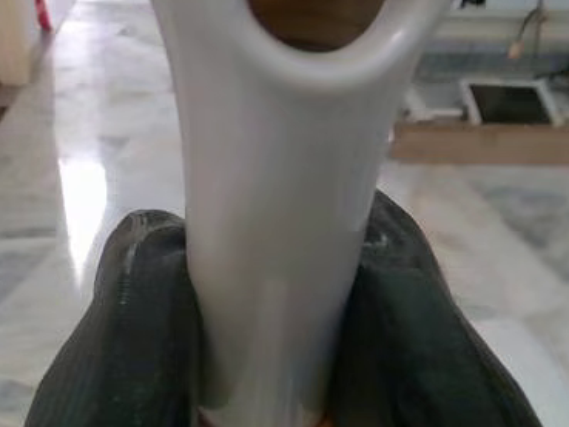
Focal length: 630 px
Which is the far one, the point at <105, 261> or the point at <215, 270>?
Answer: It would be the point at <105, 261>.
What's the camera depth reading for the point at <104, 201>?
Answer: I'd estimate 1.435 meters.
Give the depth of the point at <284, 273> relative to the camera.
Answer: Maybe 0.070 meters.
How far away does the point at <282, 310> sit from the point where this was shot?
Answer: Approximately 0.074 meters.
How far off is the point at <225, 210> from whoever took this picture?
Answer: It's about 0.067 meters away.
